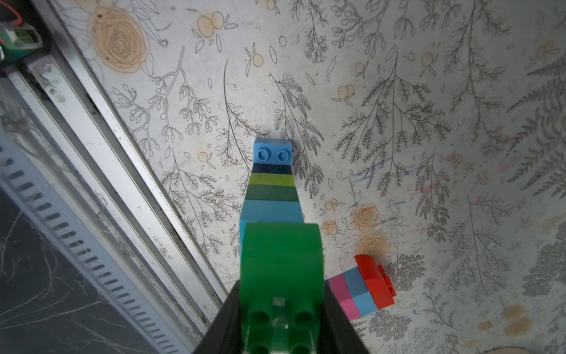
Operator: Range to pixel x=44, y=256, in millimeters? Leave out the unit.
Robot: 210
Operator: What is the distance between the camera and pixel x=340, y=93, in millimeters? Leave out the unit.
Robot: 166
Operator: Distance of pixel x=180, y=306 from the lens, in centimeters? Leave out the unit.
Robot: 24.7
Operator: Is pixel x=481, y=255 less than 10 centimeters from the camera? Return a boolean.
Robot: False
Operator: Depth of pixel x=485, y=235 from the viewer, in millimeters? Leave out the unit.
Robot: 228
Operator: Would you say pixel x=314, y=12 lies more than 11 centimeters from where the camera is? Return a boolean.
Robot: True
